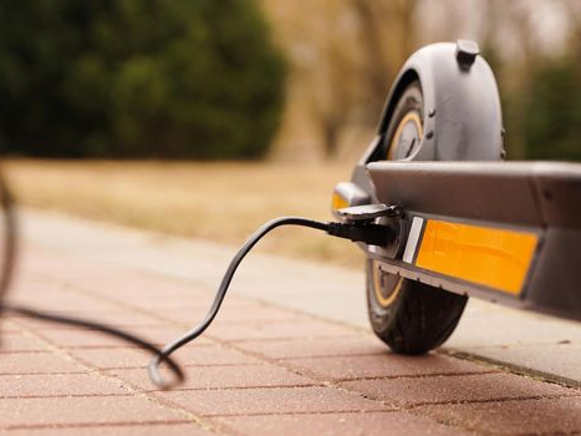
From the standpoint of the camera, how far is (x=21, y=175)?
14.5 metres

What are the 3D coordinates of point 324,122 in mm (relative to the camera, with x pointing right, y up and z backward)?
(906, 2566, -28612)

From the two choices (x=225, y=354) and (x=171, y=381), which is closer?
(x=171, y=381)

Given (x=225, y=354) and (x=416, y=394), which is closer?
(x=416, y=394)

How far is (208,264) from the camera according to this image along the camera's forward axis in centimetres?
507

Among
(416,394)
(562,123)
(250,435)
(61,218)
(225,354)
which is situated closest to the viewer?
(250,435)

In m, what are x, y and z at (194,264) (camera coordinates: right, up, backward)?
(-0.46, -0.22, -5.06)

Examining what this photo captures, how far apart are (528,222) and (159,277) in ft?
10.1

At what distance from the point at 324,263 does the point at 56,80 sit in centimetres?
1511

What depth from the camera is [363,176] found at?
9.02 feet

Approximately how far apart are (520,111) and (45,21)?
873 centimetres

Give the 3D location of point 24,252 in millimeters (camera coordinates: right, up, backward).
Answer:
(-1384, -178, -5549)

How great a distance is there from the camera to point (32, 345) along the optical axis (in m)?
2.88

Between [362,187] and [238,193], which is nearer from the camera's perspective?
[362,187]

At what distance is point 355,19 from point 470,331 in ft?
70.9

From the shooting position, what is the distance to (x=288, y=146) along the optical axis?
103 feet

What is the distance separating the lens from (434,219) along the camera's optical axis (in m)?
2.11

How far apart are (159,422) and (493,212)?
2.52ft

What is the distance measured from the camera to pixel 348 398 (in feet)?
7.62

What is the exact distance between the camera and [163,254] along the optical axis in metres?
5.51

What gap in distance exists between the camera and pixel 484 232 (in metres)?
1.84

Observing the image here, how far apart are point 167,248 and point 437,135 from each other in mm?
3542

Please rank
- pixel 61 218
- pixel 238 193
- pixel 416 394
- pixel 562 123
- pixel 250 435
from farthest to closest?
pixel 562 123 → pixel 238 193 → pixel 61 218 → pixel 416 394 → pixel 250 435
